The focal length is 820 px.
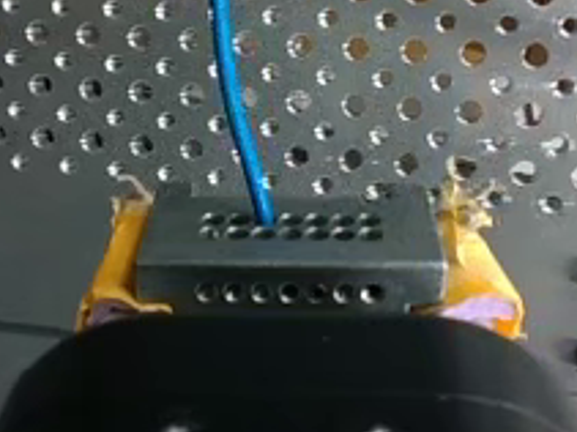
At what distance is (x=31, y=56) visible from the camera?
0.307 metres

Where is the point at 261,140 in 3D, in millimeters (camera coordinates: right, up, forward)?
(-10, 27, 297)

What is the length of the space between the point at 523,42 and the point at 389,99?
0.048 meters

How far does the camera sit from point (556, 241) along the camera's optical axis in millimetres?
285

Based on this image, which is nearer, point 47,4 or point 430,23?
point 430,23

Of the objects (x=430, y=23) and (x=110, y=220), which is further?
(x=110, y=220)

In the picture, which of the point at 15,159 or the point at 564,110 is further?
the point at 15,159

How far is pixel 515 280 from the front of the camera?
0.292 metres

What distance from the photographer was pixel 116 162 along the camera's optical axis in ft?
1.020

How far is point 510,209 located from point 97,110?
6.11 inches

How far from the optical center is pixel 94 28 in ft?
0.991

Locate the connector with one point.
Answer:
[285, 261]

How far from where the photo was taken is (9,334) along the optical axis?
33.9cm

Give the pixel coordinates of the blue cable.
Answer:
(225,50)

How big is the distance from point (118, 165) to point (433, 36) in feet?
0.419

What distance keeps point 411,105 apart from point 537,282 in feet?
0.252

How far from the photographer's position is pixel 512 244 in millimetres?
289

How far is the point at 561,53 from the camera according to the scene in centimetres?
27.0

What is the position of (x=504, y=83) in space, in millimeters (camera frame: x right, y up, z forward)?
(74, 45, 278)
